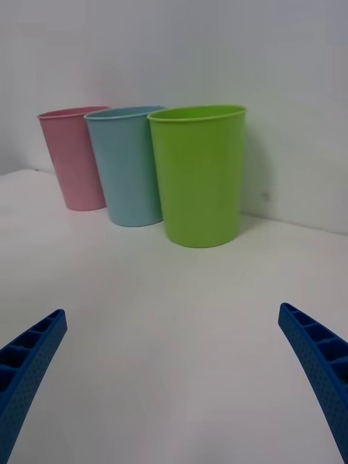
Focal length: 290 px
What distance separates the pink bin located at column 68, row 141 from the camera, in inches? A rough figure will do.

It's about 24 in away.

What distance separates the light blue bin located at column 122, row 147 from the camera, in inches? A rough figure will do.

It's about 21 in away.

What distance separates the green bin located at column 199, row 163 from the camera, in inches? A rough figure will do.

It's about 17 in away.

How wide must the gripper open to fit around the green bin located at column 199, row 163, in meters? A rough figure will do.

It's about 0.14 m across.

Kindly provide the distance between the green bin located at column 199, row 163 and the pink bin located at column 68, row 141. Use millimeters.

I'd say 334 mm.

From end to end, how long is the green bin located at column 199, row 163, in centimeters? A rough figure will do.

Probably 27 cm.

